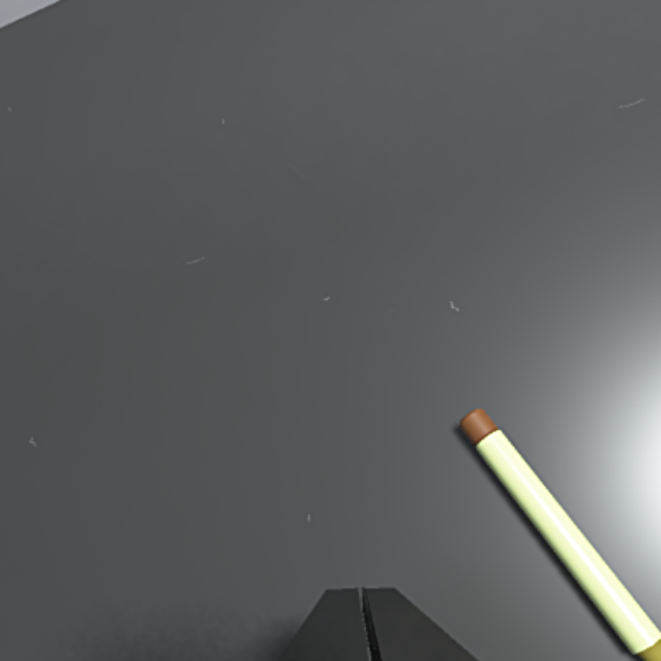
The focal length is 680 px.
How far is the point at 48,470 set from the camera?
28.6 cm

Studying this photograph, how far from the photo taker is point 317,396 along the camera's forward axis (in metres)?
0.267

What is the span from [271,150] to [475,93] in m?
0.093

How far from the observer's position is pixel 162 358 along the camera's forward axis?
0.290 metres

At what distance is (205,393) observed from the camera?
11.01 inches

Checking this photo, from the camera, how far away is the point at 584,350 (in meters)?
0.247

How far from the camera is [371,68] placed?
1.029 ft

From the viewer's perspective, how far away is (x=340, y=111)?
310mm

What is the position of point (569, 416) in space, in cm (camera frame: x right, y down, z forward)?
(8.4, 3.0, 24.0)

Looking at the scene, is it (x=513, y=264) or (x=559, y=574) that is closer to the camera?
(x=559, y=574)

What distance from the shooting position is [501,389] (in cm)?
24.9

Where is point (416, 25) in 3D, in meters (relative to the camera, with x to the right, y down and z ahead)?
(0.039, -0.139, 0.315)

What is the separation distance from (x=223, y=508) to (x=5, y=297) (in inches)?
6.20

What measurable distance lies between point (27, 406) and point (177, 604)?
0.116 m

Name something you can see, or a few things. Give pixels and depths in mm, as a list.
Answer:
- pen (572, 548): 216 mm

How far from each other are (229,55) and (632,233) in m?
0.208
